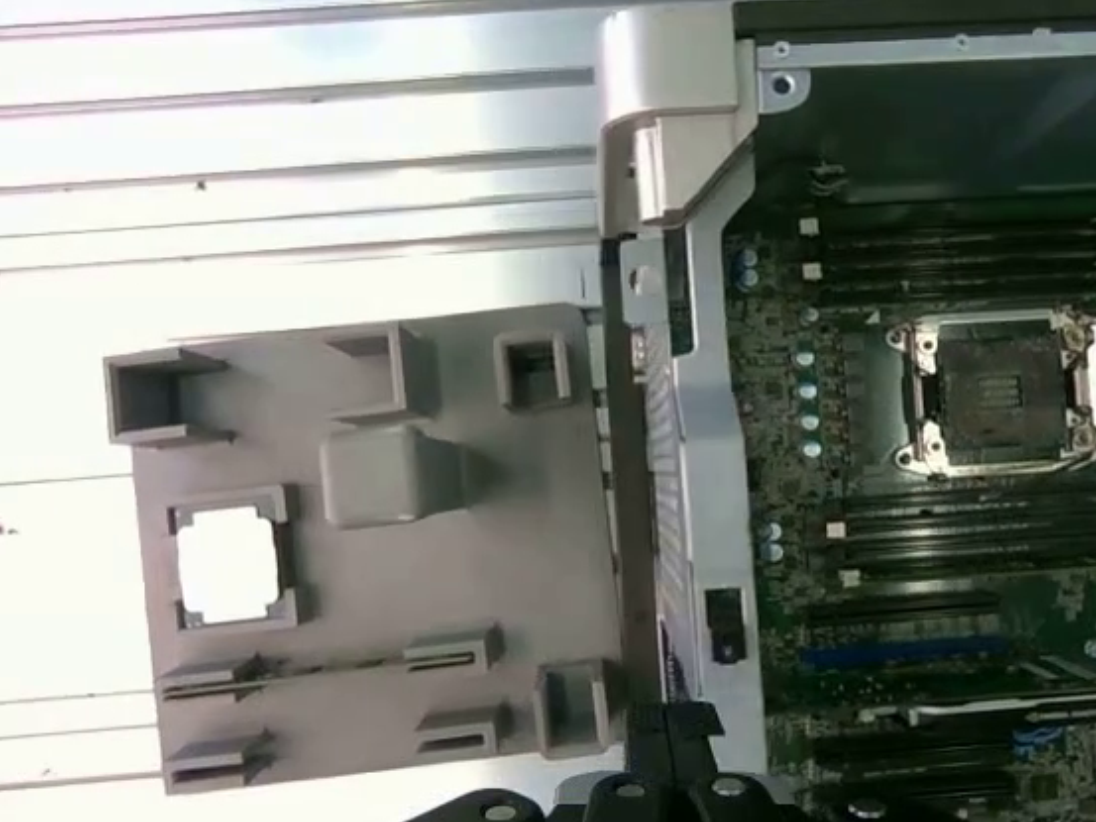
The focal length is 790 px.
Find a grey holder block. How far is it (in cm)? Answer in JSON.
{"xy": [141, 383], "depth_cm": 34.3}
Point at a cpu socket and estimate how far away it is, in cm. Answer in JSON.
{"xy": [991, 405], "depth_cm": 36.1}
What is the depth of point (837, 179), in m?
0.338
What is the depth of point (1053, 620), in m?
0.360
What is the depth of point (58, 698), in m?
0.366
